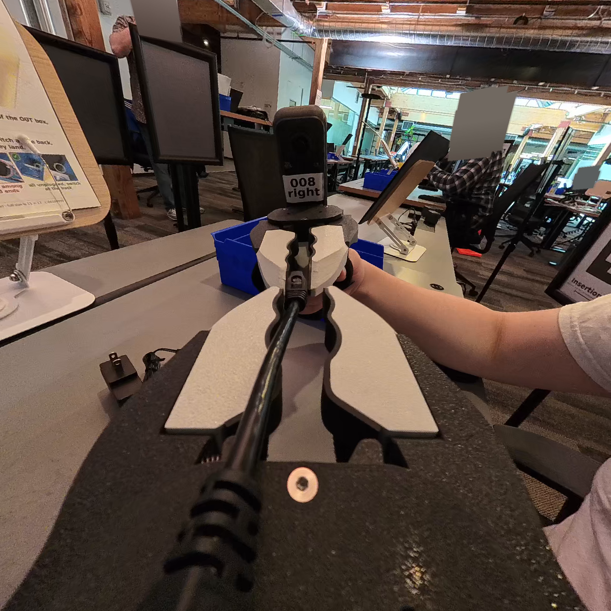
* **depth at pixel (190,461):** 5.6 cm
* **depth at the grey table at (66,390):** 27.7 cm
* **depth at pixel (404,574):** 3.9 cm
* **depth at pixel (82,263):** 50.3 cm
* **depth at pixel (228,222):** 87.9 cm
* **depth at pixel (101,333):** 35.5 cm
